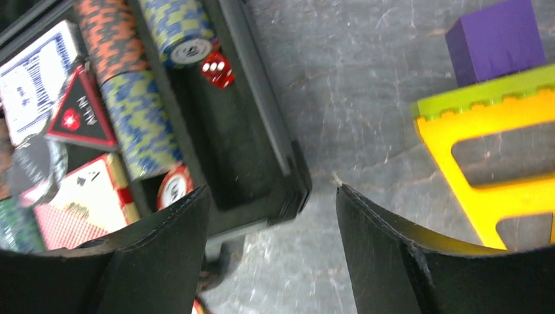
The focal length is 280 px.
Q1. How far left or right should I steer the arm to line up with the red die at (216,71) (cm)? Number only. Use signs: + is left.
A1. +3.7

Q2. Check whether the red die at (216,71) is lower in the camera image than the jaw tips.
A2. no

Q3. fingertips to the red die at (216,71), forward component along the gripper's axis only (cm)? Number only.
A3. 8.0

